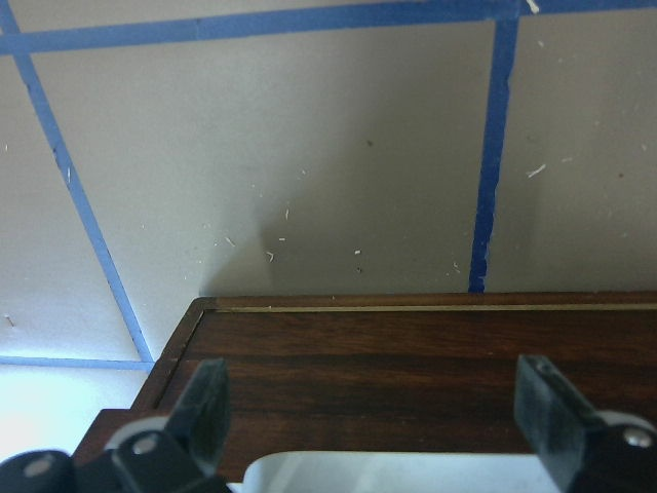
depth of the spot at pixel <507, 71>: 8.7 inches
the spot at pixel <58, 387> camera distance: 15.9 inches
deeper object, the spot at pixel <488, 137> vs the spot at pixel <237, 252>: The spot at pixel <237, 252>
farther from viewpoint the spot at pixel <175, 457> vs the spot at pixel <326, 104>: The spot at pixel <326, 104>
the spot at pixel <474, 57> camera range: 8.6 inches
